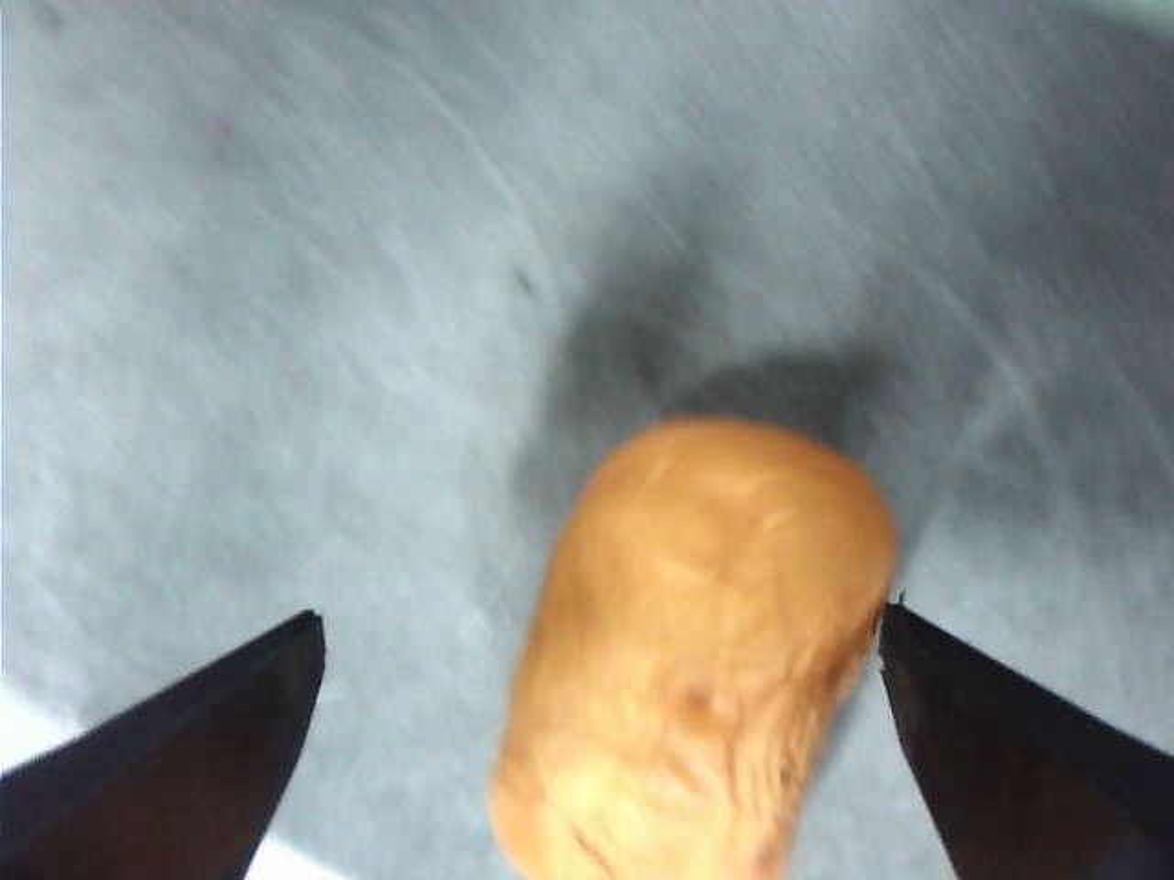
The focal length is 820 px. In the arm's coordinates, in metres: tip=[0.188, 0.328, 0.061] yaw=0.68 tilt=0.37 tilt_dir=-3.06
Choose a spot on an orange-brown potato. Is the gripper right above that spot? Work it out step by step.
Orange-brown potato: at (696, 646)
Where the gripper would land: (608, 635)
Error right in the picture ≈ 0.015 m
Error up in the picture ≈ 0.004 m
Picture right, in the arm's axes = (cos(yaw), sin(yaw)) = (cos(0.68), sin(0.68)) = (0.778, 0.629)
Picture up, in the arm's axes = (-sin(yaw), cos(yaw)) = (-0.629, 0.778)
Move = error right * picture right + error up * picture up = 0.015 * (0.778, 0.629) + 0.004 * (-0.629, 0.778) = (0.009, 0.013) m
Goal = tip + move = (0.188, 0.328) + (0.009, 0.013) = (0.197, 0.341) m
Length of the move = sqrt(0.009^2 + 0.013^2) = 0.016 m
Lined up (within 0.02 m)? 0.016 < 0.02, so yes
